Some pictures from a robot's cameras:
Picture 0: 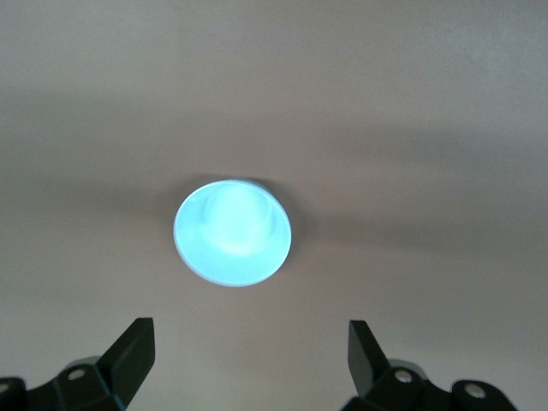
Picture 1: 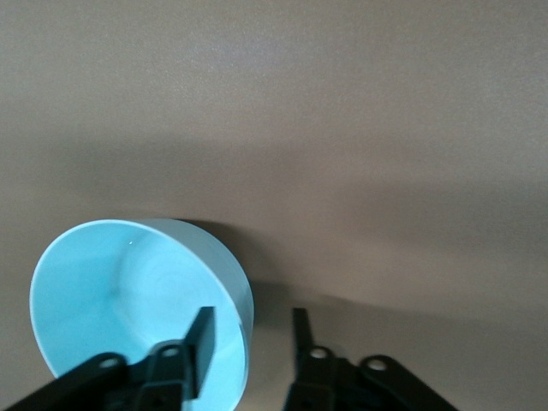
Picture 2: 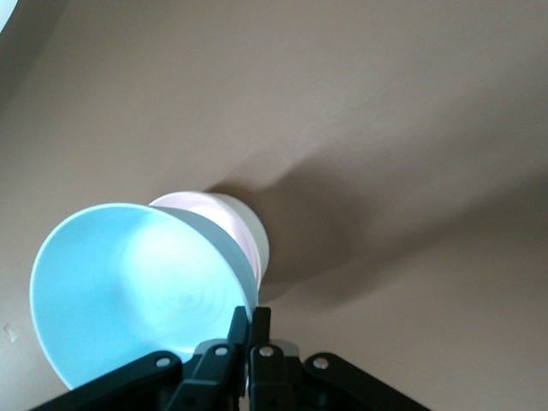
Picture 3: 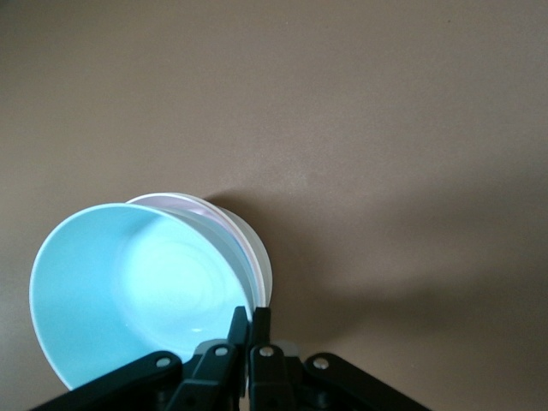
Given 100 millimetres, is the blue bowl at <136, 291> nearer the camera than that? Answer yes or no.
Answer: no
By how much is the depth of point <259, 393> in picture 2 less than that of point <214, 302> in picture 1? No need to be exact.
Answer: 104 millimetres
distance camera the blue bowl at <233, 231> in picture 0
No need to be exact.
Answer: 383 millimetres
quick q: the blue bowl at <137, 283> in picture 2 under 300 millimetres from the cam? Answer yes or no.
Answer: yes
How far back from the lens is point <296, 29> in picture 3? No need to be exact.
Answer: 216 millimetres
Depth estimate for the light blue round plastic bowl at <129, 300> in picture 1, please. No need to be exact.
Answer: 208 millimetres
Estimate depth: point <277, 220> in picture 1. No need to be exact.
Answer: 175 millimetres
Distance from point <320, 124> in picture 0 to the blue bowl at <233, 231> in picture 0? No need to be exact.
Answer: 153 millimetres
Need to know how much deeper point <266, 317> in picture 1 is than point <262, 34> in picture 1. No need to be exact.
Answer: 32 millimetres
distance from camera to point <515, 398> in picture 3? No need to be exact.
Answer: 183 millimetres
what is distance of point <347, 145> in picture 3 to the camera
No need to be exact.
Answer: 209 millimetres
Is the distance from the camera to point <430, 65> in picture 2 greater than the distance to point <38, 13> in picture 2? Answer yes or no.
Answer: no
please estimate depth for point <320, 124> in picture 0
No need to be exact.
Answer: 335 millimetres
